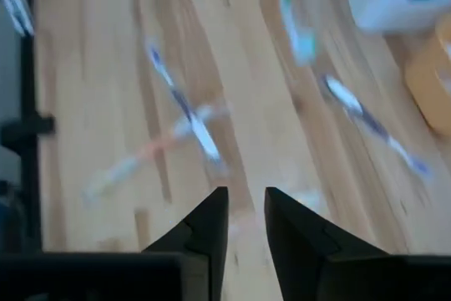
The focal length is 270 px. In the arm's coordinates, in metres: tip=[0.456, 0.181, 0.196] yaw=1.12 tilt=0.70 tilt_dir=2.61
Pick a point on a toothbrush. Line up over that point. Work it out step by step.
Toothbrush: pixel (356, 111)
Going straight down, the gripper lands at: (219, 229)
Offset right in the picture ≈ 0.183 m
Offset up in the picture ≈ 0.155 m
Picture right, in the arm's axes = (cos(yaw), sin(yaw)) = (cos(1.12), sin(1.12)) = (0.436, 0.900)
Picture up, in the arm's axes = (-sin(yaw), cos(yaw)) = (-0.900, 0.436)
Move = offset right × picture right + offset up × picture up = 0.183 × (0.436, 0.900) + 0.155 × (-0.900, 0.436) = (-0.060, 0.232) m
New position = tip + move = (0.456, 0.181) + (-0.060, 0.232) = (0.396, 0.413) m
Distance to move = √((-0.060)² + 0.232²) = 0.240 m
Lined up before moving (within 0.02 m)? 0.240 ≥ 0.02, so no
